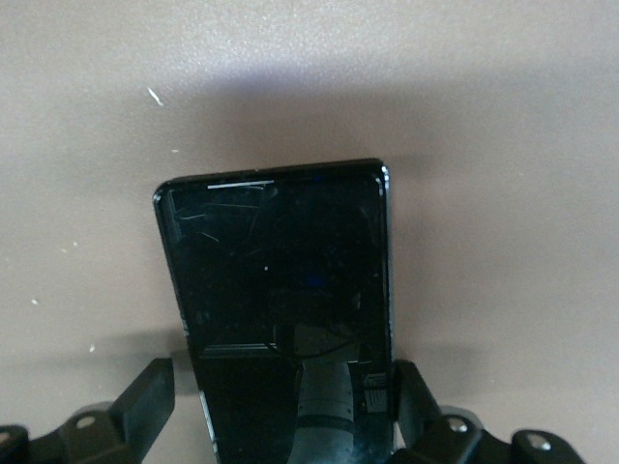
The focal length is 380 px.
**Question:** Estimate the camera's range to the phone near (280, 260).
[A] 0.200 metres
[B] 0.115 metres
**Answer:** B

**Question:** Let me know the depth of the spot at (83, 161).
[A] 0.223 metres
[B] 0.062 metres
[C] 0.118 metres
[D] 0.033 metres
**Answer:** C

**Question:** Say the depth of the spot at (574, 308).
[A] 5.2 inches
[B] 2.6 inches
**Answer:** A

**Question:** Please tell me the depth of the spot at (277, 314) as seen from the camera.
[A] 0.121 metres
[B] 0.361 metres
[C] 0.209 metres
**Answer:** A

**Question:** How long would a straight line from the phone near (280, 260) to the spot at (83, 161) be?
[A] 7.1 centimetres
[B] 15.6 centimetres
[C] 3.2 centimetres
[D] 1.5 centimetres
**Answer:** A

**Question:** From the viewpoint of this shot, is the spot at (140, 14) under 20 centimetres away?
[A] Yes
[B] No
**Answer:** A

